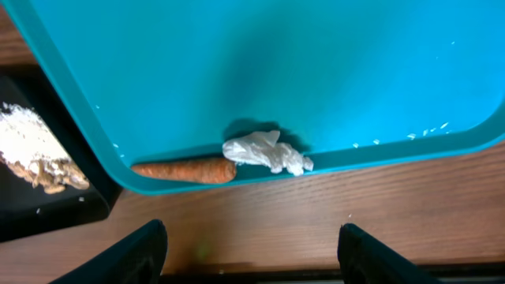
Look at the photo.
If the camera panned right, would the black tray at (x=37, y=212)'s distance from the centre of the view grow?
Options: yes | no
yes
If this photo were flipped left-to-right, on which side would the black tray at (x=37, y=212) appear, left or right?
Options: left | right
right
